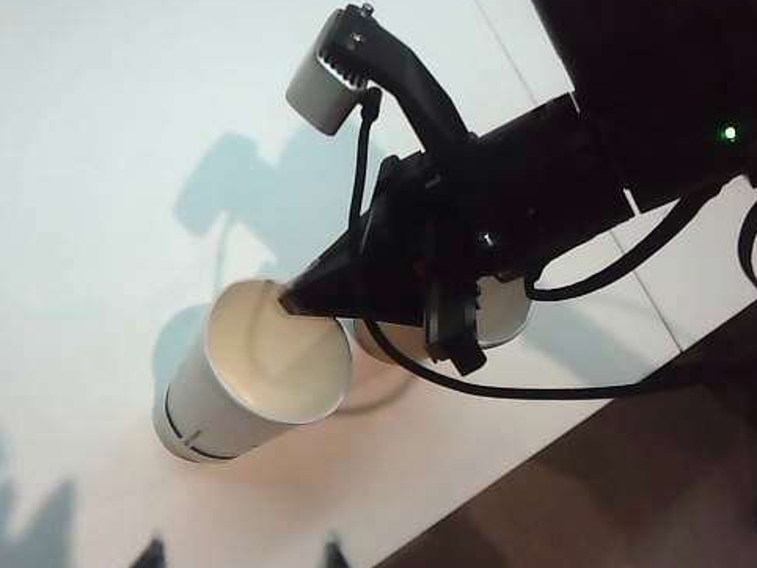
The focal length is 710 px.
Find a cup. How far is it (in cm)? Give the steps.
Location: (263, 372)
Opposite edges: (191, 348), (317, 420)
Size in the image = sqrt((317 - 191)**2 + (420 - 348)**2) = 145 px
True size ~ 6.7 cm
Distance from the camera = focal length * true size / size in the image = 710 * 6.7 / 145 = 32.8 cm
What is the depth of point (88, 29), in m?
0.44
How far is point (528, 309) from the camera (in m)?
0.38
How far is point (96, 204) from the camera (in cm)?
41.1
